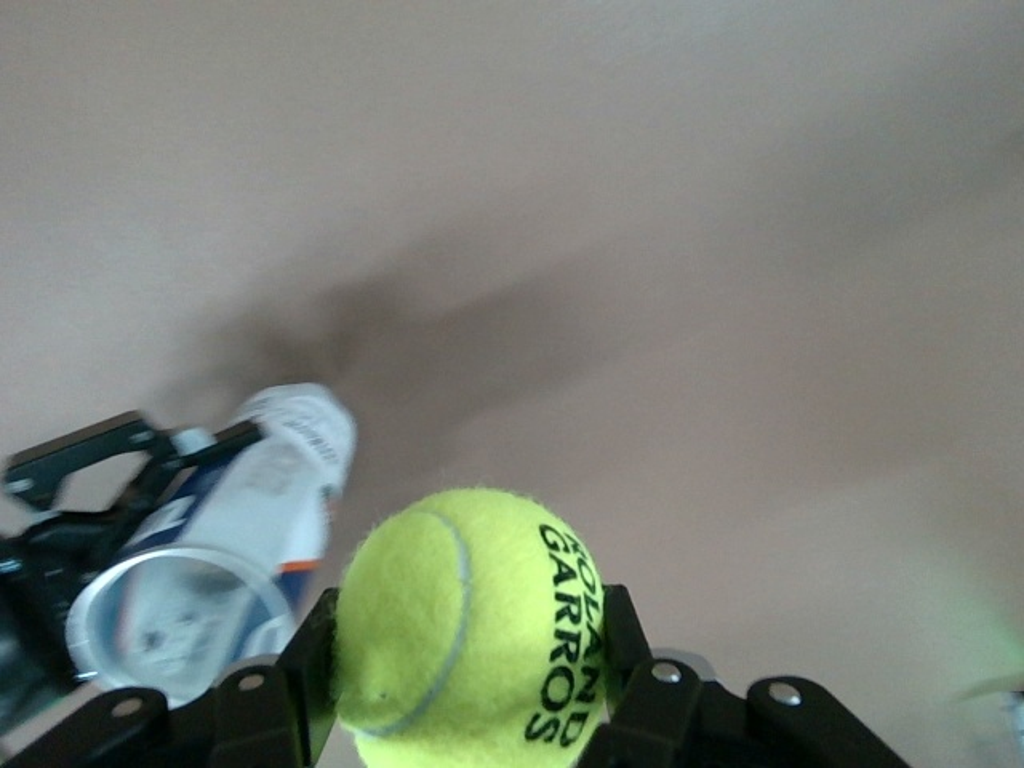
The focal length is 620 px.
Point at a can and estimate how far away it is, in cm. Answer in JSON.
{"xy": [204, 591], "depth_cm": 26.2}
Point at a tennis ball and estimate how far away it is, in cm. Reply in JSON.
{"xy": [471, 644], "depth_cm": 11.6}
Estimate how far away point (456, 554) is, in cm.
12.6
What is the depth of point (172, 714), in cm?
10.9
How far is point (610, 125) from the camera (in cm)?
36.3
